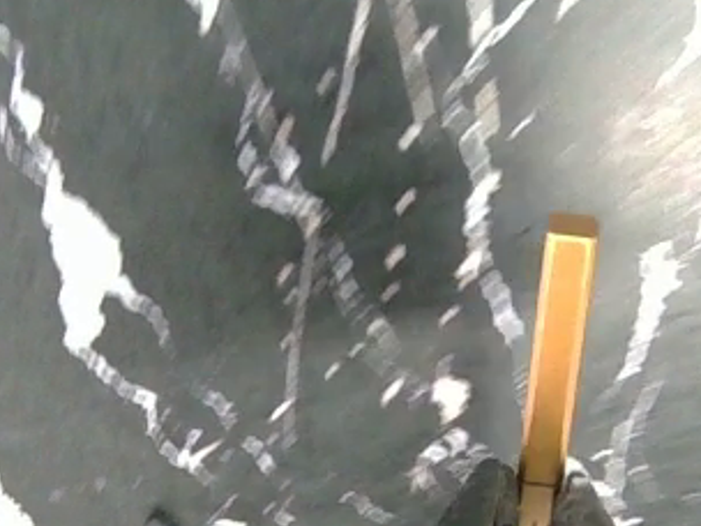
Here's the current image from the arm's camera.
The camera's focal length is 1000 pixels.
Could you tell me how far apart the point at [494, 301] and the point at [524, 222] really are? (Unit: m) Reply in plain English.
I get 0.016 m.
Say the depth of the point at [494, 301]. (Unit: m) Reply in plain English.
Roughly 0.180 m.
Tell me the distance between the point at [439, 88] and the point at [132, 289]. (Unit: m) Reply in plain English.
0.065 m or so.
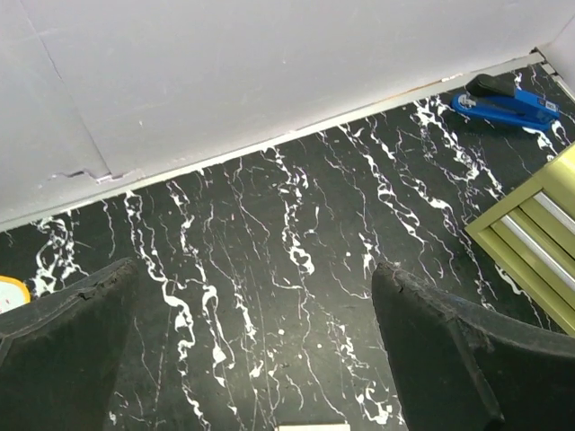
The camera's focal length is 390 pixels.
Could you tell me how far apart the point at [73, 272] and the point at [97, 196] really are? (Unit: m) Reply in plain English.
I get 0.111 m.
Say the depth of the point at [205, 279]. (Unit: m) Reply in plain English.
Roughly 0.493 m.
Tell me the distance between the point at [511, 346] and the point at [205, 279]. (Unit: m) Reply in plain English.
0.450 m or so.
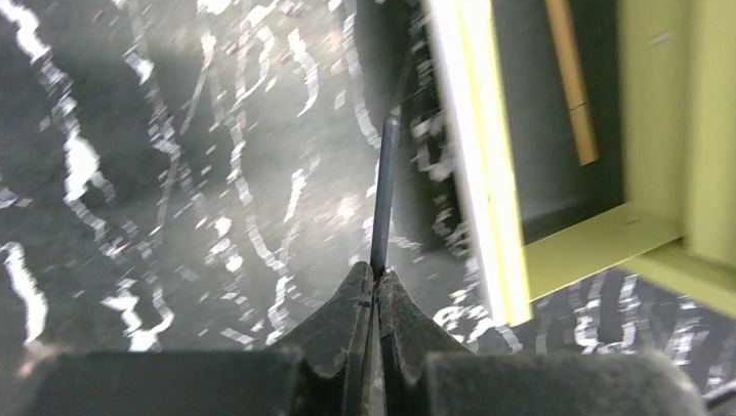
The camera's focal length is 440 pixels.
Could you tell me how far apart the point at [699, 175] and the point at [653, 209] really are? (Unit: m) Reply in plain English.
I get 0.062 m.
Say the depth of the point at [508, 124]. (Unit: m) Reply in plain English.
Roughly 0.269 m.
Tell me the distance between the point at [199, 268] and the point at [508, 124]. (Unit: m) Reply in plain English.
0.197 m or so.
